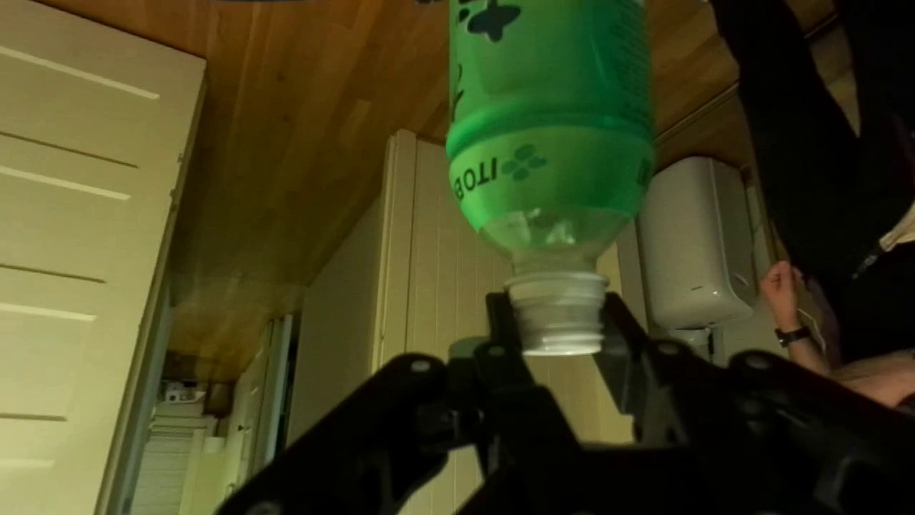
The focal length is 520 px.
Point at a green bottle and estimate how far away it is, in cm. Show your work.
Location: (550, 143)
Edges: (449, 178), (650, 178)
Size in the image = 650 - 449 = 201 px
Real size: about 5.9 cm
Distance = focal length * real size / size in the image = 520 * 5.9 / 201 = 15.3 cm
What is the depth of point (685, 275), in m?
2.00
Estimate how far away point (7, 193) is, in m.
1.41
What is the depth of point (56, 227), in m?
1.43
